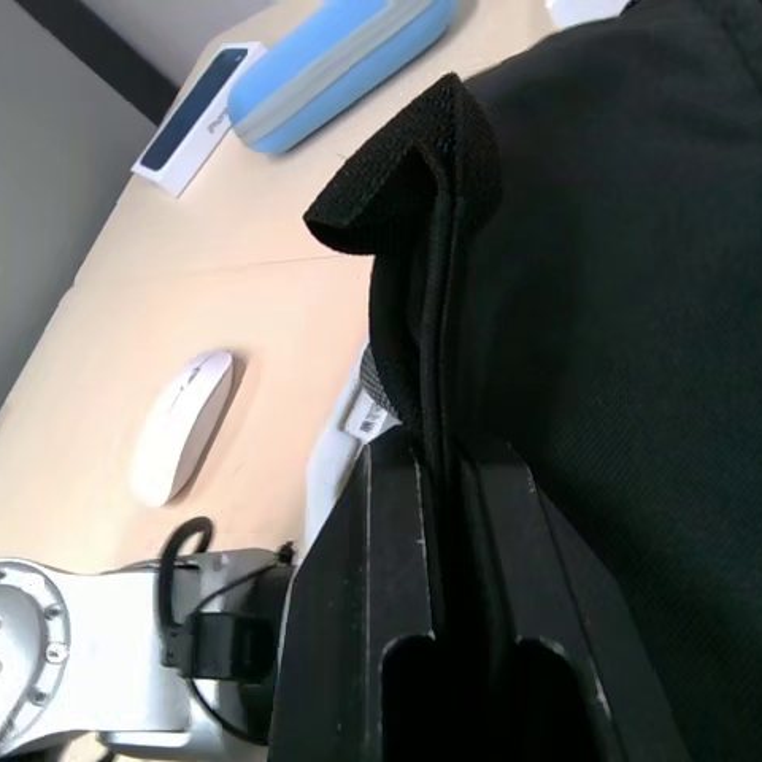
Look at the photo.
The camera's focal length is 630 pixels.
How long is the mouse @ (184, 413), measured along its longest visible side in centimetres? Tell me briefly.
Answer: 10.3 cm, roughly.
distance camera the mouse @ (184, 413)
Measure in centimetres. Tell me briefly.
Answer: Roughly 37.9 cm from the viewpoint.
